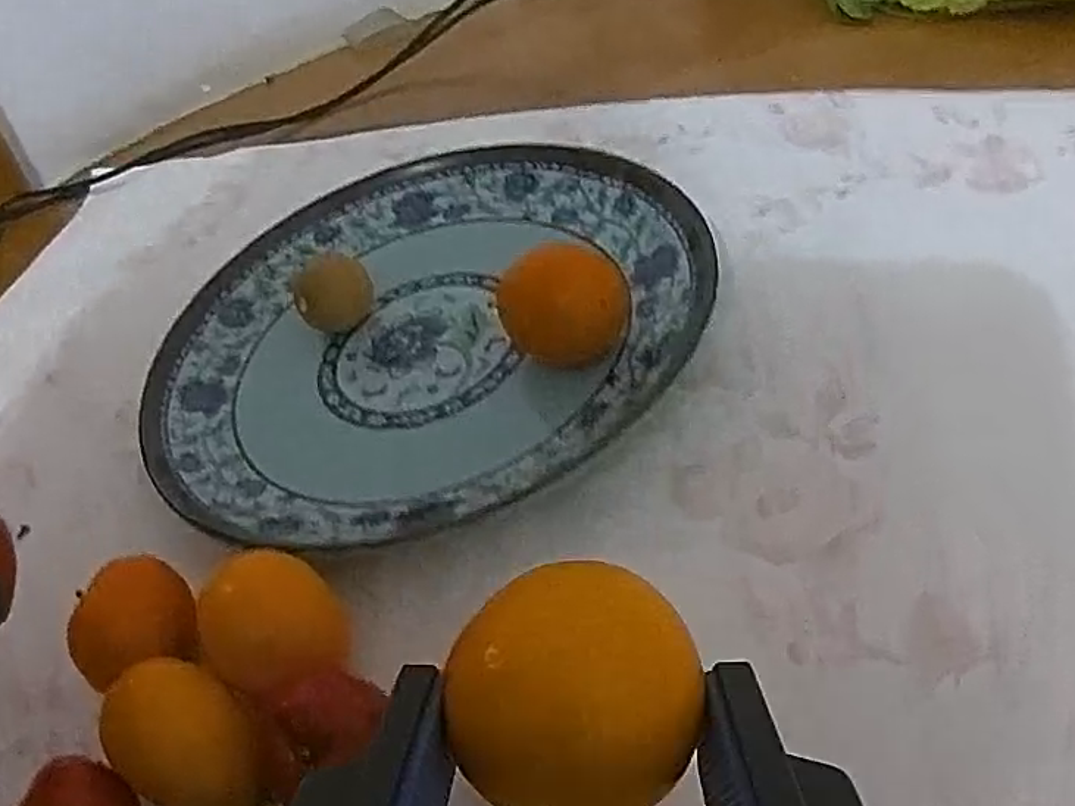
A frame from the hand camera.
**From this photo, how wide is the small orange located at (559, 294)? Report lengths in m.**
0.035 meters

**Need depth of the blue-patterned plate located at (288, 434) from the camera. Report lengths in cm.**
25.1 centimeters

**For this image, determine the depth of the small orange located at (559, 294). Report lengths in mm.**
229 millimeters

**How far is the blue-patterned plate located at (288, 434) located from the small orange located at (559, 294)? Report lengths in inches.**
3.5 inches

